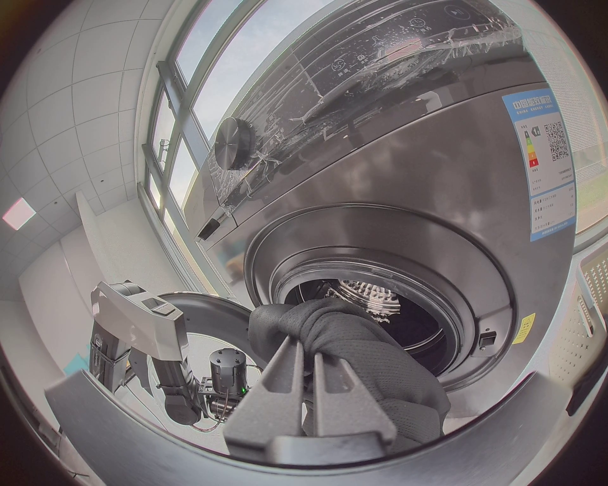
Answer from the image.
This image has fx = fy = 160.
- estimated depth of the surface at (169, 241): 108.7 in
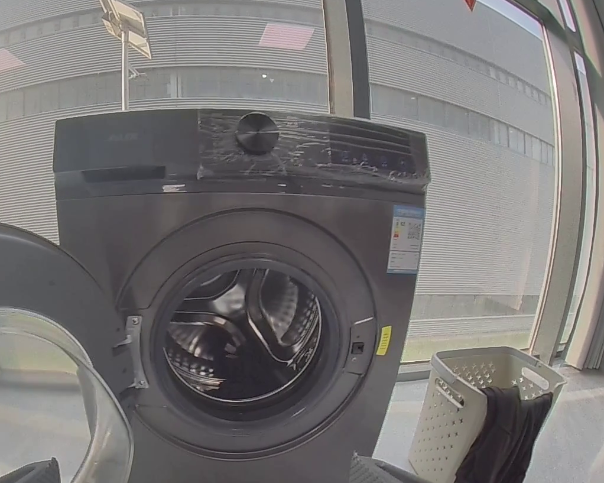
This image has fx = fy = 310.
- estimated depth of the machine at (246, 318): 29.6 in
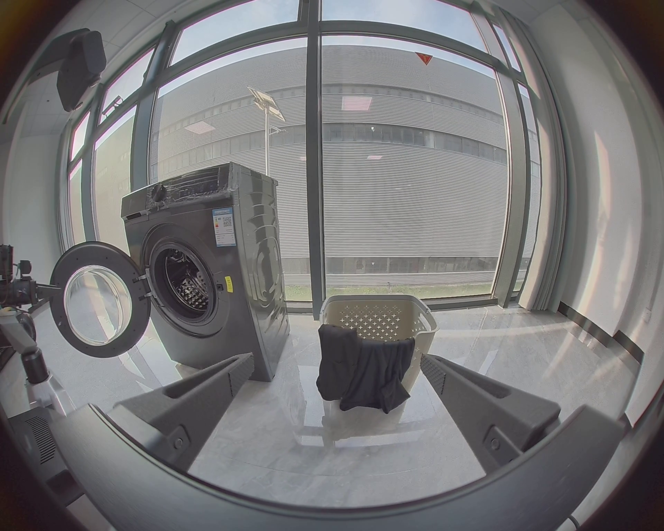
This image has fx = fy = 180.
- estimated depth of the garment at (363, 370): 19.0 in
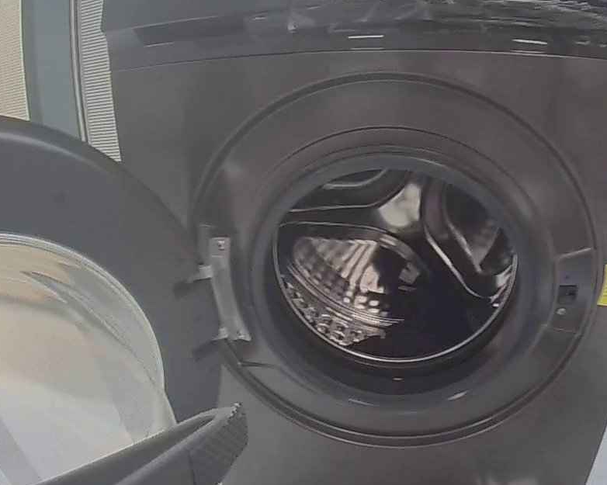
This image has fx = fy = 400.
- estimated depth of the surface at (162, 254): 15.6 in
